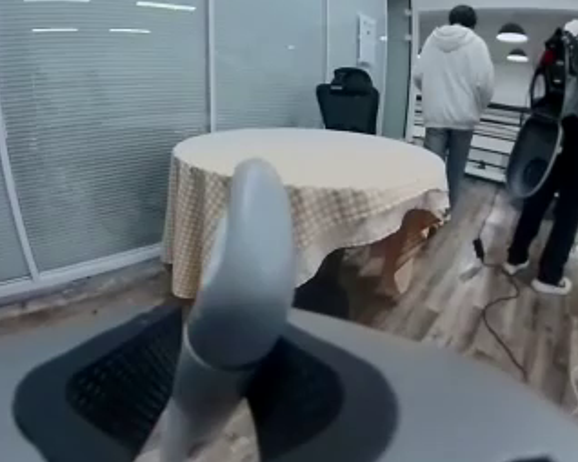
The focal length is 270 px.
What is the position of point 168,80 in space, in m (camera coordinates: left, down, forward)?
(0.584, -0.745, 1.136)

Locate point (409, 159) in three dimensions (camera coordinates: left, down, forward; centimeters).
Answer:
(-40.7, -22.1, 89.5)

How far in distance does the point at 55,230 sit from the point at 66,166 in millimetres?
329

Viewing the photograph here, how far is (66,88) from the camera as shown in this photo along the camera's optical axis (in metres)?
0.802

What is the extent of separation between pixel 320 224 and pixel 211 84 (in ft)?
3.763

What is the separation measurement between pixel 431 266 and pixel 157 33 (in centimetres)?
201.3

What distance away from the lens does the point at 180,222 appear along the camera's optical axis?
0.790 metres

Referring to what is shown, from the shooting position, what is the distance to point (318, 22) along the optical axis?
1.747m

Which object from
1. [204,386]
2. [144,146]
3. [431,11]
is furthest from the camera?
[431,11]

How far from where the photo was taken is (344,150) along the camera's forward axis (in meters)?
0.979

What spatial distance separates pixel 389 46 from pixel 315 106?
1.757 meters

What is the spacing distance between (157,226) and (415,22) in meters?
4.017

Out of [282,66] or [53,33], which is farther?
[282,66]

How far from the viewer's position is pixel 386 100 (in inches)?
121.91

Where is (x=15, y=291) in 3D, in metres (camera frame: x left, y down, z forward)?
(1.290, 0.390, 0.946)

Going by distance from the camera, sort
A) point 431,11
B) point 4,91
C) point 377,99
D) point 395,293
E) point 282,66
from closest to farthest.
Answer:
point 4,91, point 395,293, point 377,99, point 282,66, point 431,11

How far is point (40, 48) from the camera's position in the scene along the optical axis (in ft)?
2.122

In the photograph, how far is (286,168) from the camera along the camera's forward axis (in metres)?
0.722

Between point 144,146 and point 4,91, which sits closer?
point 4,91

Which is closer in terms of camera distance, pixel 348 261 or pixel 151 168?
pixel 151 168

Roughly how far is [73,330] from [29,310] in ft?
4.769

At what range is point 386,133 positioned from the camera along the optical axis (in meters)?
3.330

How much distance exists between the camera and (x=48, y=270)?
1062 millimetres
